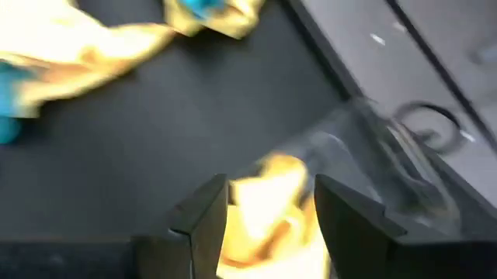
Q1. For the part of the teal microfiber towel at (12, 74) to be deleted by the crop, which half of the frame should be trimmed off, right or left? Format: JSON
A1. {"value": "left"}

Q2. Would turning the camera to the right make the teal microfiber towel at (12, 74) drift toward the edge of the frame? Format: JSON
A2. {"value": "yes"}

